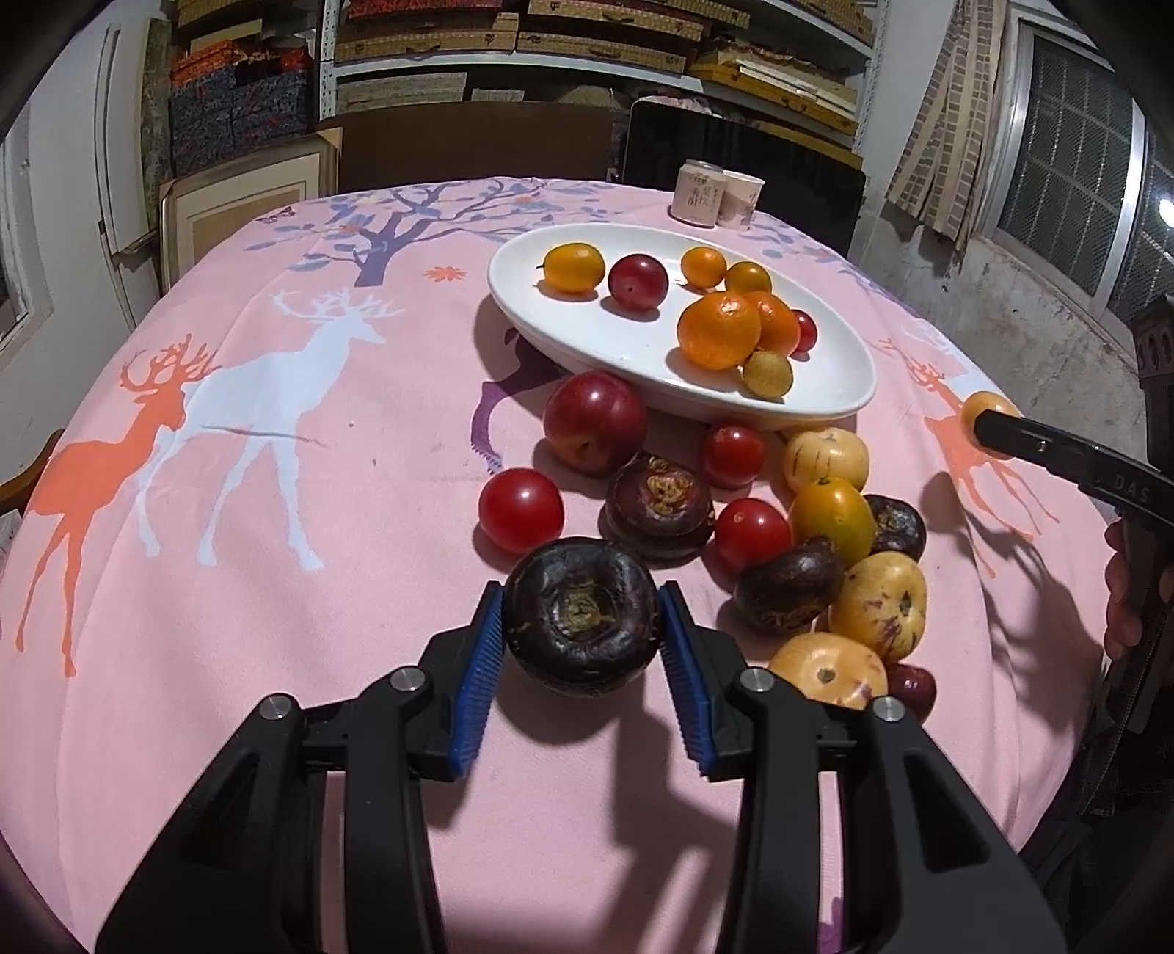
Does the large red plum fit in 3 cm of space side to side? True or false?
false

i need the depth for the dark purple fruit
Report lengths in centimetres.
around 10.3 cm

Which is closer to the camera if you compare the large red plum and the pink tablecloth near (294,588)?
the pink tablecloth

